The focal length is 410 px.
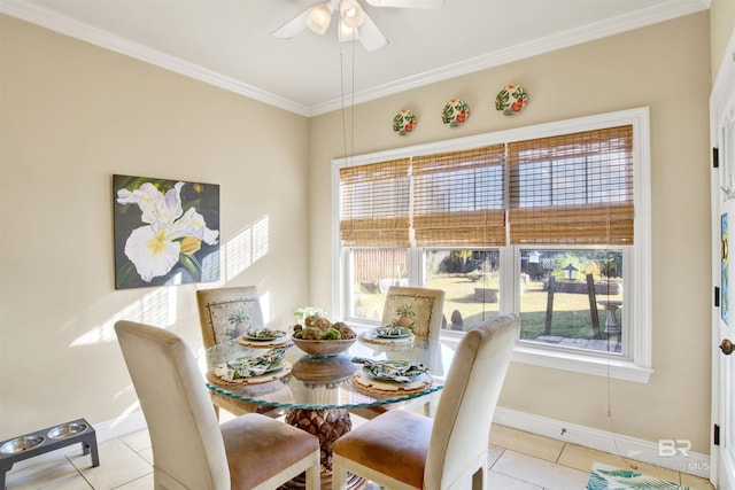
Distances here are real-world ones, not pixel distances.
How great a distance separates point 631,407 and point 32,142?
4043 millimetres

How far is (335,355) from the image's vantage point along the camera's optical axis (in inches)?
82.4

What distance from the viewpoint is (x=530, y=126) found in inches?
115

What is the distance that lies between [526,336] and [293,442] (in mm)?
1980

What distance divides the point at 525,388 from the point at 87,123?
3.53 metres

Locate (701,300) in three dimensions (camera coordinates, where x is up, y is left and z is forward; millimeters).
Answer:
(-316, -1914, 2340)

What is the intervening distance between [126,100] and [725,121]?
3.62 meters

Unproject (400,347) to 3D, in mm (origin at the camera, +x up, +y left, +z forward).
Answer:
(-584, -187, 2330)

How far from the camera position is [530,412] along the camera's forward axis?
2.91 metres

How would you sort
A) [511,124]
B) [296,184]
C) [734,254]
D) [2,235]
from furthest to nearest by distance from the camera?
[296,184]
[511,124]
[2,235]
[734,254]

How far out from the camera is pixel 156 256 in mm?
3029

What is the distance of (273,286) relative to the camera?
12.8 ft

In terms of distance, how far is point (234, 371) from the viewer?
177 cm

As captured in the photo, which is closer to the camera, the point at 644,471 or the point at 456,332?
the point at 644,471

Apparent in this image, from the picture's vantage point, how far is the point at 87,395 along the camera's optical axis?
8.88ft

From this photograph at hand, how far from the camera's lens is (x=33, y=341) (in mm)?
2492

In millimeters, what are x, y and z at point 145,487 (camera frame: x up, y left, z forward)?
(-1351, 1239, 2273)

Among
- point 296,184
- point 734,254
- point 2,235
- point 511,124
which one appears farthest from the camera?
point 296,184

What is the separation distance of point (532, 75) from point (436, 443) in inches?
102

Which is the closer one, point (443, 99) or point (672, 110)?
point (672, 110)

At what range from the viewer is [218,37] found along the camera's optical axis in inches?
110

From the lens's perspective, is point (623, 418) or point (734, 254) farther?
point (623, 418)

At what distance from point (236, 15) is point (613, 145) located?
252cm
